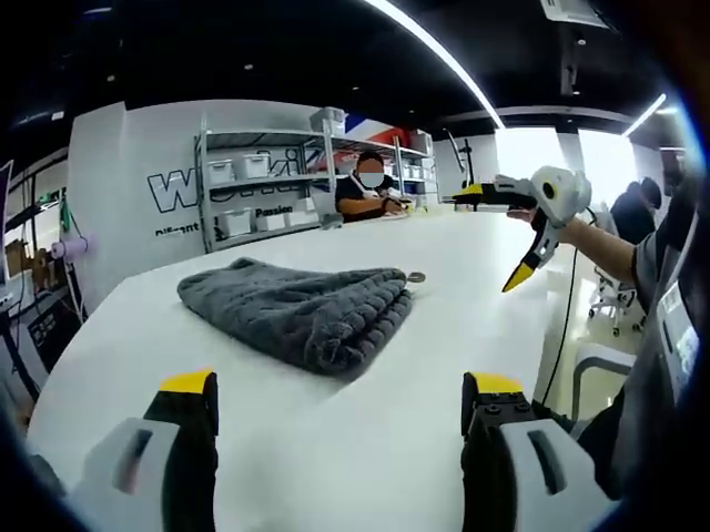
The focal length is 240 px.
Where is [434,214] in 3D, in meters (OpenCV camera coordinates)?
(0.603, -0.393, 1.559)

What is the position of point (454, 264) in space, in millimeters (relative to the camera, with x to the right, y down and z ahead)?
(206, -11, 429)

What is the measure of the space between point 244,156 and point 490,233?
93.25 inches

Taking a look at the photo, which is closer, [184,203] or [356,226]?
[356,226]

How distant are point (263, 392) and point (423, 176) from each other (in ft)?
18.315

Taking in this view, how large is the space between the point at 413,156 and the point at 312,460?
556.5 centimetres

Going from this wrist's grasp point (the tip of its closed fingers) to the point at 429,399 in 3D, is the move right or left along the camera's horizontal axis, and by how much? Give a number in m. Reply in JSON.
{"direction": "right", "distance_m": 0.058}

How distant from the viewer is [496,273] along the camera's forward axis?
354mm

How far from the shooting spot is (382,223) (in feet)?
4.313

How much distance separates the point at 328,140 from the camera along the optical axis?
288.4cm

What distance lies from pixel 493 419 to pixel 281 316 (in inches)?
7.46

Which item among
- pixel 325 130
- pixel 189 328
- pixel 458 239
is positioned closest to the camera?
pixel 189 328

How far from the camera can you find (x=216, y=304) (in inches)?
10.76

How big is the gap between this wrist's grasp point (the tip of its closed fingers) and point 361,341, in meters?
0.068

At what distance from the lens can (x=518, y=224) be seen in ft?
3.084

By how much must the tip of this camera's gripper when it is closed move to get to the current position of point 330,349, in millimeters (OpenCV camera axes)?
(-12, 10, 47)

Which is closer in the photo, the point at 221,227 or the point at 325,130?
the point at 221,227

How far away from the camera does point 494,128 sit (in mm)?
4499

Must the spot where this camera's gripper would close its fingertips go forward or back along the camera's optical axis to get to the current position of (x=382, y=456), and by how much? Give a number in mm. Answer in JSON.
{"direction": "back", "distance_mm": 24}

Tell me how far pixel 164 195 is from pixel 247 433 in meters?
3.090

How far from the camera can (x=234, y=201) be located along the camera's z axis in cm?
280.5

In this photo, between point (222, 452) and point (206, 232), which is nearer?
point (222, 452)

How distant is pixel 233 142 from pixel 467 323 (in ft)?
10.326

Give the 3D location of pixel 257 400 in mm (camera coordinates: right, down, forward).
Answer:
(-70, 100, 150)

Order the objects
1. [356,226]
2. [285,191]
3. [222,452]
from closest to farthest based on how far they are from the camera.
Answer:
[222,452] → [356,226] → [285,191]

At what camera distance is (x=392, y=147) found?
390.9 centimetres

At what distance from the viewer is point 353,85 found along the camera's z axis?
310.6cm
